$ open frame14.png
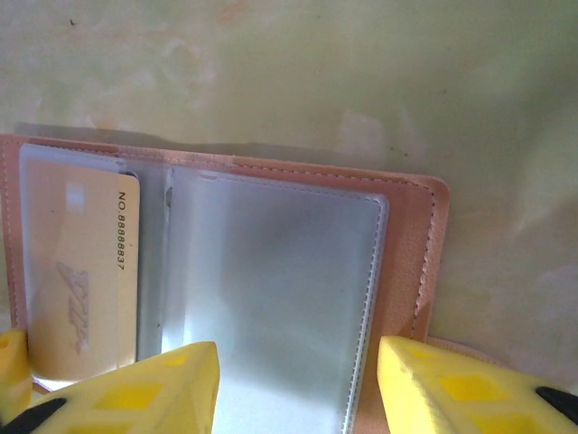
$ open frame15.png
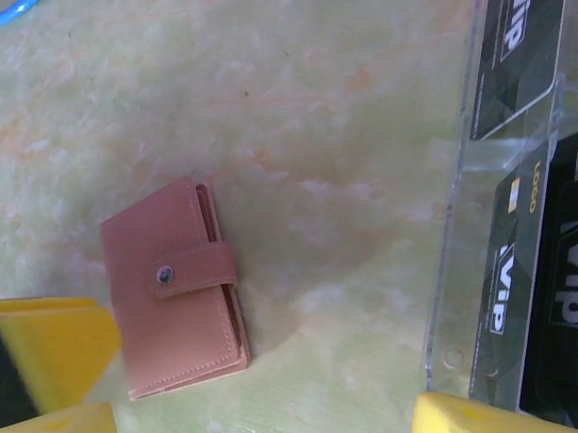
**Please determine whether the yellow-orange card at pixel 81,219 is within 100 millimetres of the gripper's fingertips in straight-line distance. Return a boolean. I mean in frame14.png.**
true

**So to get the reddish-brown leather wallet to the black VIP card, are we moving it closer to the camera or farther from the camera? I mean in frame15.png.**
closer

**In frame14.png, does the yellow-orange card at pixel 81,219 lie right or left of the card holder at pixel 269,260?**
left

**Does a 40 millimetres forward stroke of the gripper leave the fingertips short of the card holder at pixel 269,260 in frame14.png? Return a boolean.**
false

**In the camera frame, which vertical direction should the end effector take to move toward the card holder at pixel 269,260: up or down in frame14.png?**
up

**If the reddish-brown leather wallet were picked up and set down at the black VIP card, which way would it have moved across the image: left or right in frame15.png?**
right

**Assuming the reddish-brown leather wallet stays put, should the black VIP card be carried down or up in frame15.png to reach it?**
down

